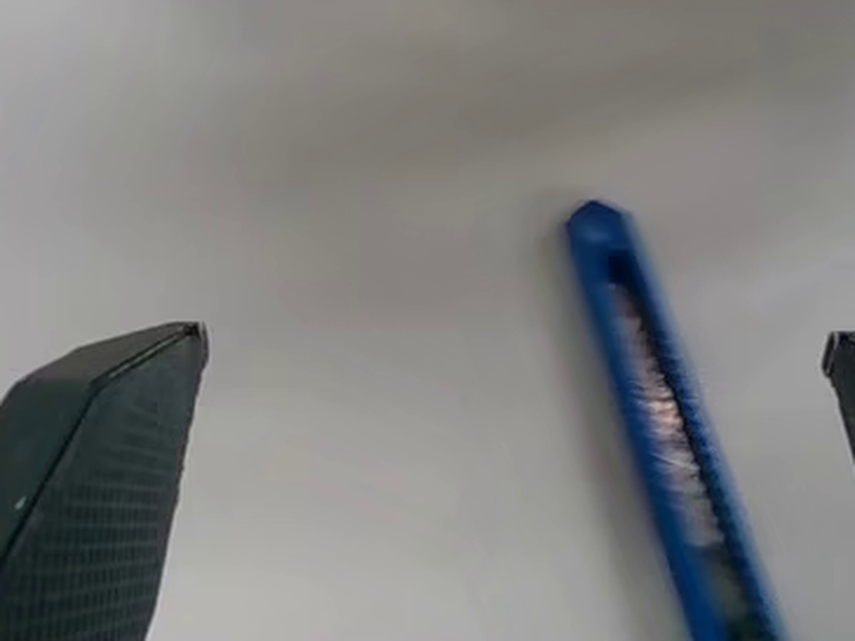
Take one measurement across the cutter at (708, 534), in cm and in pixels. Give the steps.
Real size ≈ 1.4 cm
Edges: (661, 551), (743, 522)
Size in pixels = √((743 - 661)² + (551 - 522)²) = 87 px
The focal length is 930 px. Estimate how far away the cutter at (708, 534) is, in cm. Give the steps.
Distance = focal length · real size / size in pixels = 930 · 1.4 / 87 = 15.0 cm
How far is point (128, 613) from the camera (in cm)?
7.9
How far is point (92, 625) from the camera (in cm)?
7.1
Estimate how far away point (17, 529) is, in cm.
6.1
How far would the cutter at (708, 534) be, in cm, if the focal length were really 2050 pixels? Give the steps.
Distance = focal length · real size / size in pixels = 2050 · 1.4 / 87 = 33.0 cm
